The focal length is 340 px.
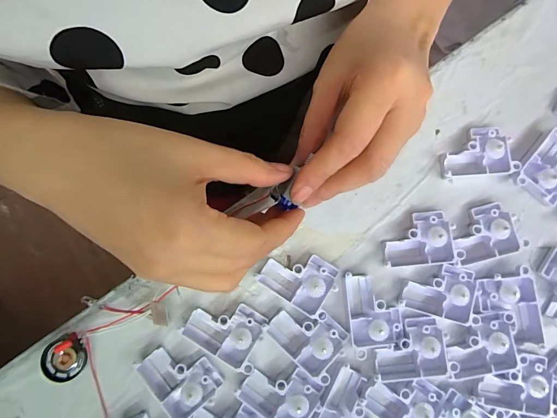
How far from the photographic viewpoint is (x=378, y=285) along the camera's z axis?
9.13 inches

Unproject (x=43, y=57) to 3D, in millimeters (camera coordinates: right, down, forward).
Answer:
(-118, -76, 170)

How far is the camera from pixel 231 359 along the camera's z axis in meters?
0.222

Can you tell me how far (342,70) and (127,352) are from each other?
22.2 centimetres

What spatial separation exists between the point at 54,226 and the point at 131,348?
0.954 meters

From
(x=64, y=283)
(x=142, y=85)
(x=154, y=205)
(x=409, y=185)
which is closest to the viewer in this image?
(x=154, y=205)

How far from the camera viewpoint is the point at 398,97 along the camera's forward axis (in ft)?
0.576

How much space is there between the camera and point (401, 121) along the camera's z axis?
0.178m

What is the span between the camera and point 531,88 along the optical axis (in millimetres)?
256

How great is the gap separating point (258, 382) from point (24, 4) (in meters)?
0.239

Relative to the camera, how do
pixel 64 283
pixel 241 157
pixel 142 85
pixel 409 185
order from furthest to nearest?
pixel 64 283 > pixel 409 185 > pixel 142 85 > pixel 241 157

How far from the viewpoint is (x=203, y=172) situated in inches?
6.75

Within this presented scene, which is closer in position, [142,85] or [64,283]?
[142,85]

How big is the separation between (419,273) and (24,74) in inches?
14.45

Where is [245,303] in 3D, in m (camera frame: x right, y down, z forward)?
(-0.022, 0.063, 0.226)

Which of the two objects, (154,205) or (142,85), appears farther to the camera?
(142,85)

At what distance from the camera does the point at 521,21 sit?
0.855ft

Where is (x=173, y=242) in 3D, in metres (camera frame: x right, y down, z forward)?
(-0.045, 0.014, 0.144)

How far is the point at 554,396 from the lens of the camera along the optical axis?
21.7cm

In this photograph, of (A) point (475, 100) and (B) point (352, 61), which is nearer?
(B) point (352, 61)

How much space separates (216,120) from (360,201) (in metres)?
0.198

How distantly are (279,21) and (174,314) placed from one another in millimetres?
198

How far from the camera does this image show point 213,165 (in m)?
0.175
